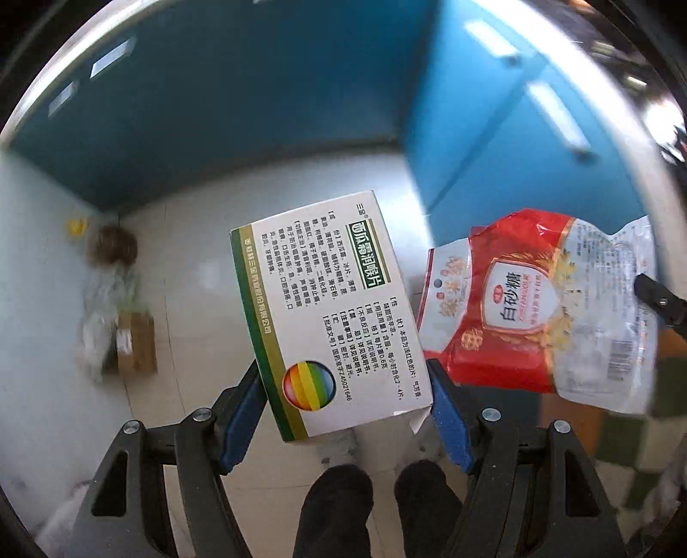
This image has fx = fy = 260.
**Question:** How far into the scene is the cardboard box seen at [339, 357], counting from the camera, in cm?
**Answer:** About 9.4 centimetres.

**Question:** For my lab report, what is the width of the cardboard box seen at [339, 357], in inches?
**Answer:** About 2.4 inches.

